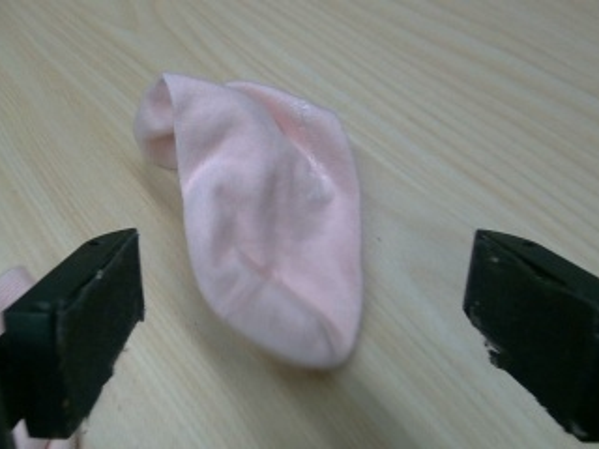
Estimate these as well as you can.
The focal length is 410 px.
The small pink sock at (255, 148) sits 5.9 in from the camera.
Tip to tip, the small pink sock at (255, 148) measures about 4.3 in.
